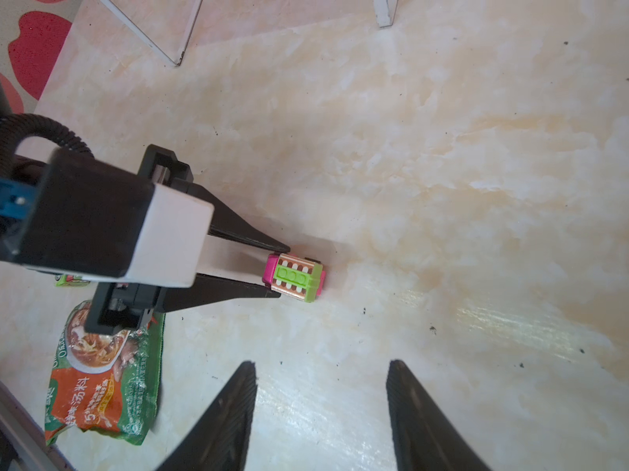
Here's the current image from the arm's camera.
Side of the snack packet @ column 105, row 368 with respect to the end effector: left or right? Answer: left
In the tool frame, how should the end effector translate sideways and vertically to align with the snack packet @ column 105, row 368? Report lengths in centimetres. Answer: left 21 centimetres, down 14 centimetres
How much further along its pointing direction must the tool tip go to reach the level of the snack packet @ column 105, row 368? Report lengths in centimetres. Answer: 11 centimetres
